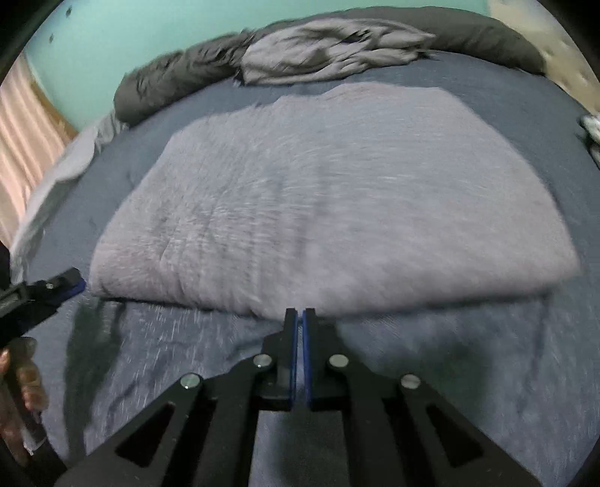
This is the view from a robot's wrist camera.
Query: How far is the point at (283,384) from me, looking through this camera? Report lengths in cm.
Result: Approximately 7.2 cm
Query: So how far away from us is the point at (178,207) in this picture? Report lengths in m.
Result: Approximately 0.192 m
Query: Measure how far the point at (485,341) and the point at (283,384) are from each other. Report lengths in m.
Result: Approximately 0.114 m
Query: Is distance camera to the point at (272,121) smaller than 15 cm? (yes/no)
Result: No
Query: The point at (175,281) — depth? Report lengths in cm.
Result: Approximately 15.0 cm
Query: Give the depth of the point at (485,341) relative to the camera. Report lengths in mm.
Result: Approximately 94 mm
